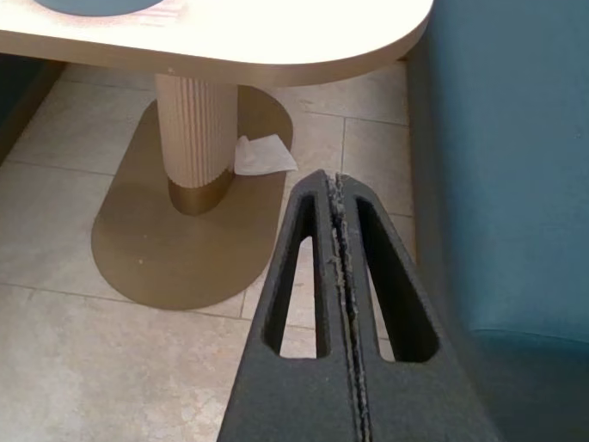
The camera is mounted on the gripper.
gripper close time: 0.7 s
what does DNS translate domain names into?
IP addresses
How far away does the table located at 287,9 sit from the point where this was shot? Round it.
43 cm
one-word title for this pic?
Underneath
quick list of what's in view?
table, pedestal base, white tissue, blue bench, tiled floor, gripper
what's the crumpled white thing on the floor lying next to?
It's next to the table's pedestal leg, at the edge of the base plate.
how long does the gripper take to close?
0.7 s
